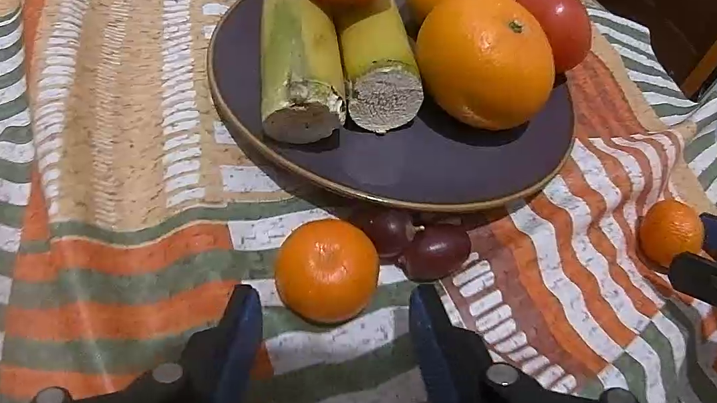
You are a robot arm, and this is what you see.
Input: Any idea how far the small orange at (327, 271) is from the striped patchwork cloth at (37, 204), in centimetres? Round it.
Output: 13 centimetres
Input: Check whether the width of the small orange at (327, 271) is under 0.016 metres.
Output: nope
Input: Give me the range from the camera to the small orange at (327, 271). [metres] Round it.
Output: 0.13 metres
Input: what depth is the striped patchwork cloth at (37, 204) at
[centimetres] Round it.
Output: 15 centimetres
